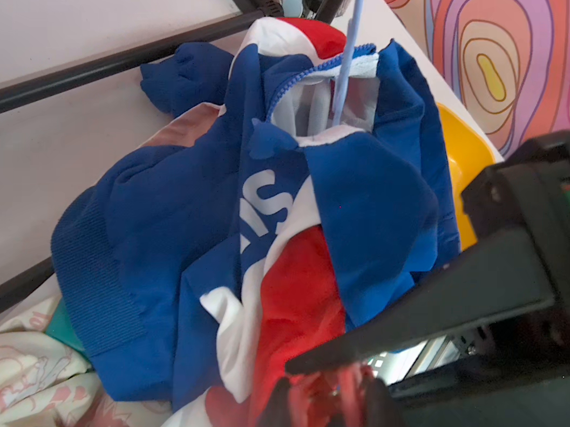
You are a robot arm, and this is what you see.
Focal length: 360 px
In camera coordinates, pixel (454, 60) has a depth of 27 inches.
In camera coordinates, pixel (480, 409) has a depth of 4 inches.
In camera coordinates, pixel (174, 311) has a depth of 9 inches.
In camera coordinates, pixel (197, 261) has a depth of 9 inches.
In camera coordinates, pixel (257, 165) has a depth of 10 inches.
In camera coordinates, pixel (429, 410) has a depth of 4 inches.
